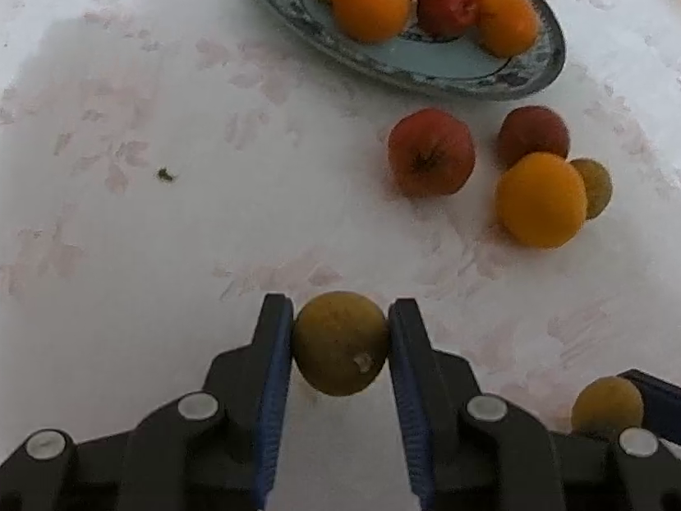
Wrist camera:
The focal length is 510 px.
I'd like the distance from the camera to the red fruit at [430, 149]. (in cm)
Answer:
Around 16.6 cm.
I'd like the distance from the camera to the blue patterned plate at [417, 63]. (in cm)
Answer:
Around 22.6 cm.
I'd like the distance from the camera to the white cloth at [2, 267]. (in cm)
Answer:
Around 12.9 cm.
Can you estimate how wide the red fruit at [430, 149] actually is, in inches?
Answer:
Around 1.2 in.
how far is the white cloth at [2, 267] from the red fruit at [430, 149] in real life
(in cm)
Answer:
Around 14.5 cm.
